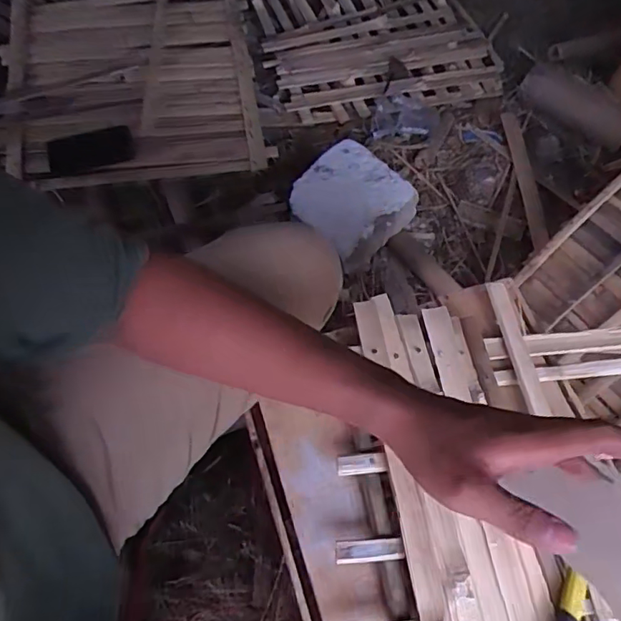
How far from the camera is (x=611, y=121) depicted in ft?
3.644

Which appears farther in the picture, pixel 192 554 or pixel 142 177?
pixel 142 177

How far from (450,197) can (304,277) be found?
2.250ft

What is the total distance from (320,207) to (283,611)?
64.5 centimetres

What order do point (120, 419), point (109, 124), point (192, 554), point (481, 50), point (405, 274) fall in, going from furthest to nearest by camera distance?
point (481, 50)
point (405, 274)
point (109, 124)
point (192, 554)
point (120, 419)

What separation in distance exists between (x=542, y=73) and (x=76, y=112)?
94.8 centimetres

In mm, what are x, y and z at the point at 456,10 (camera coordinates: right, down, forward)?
(341, -699, 1223)

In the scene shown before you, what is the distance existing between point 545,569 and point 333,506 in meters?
0.204

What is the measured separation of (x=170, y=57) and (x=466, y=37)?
666 mm

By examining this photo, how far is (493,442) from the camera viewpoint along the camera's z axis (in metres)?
0.320

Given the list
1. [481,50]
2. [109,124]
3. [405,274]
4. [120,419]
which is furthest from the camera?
[481,50]

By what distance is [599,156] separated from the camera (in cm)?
110.9

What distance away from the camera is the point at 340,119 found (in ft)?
3.579

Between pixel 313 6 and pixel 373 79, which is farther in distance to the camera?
pixel 313 6

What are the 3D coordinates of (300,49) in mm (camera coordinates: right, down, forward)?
(-21, -558, 1123)

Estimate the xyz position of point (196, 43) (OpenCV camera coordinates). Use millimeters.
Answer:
(-222, -521, 1024)

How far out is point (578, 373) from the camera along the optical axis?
60.2cm

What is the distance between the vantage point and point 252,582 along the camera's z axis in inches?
31.29

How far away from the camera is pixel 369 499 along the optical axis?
0.531 meters

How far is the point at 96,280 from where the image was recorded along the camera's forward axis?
1.254 ft

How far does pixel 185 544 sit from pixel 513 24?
1.331 meters

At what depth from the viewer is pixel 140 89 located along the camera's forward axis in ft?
3.151
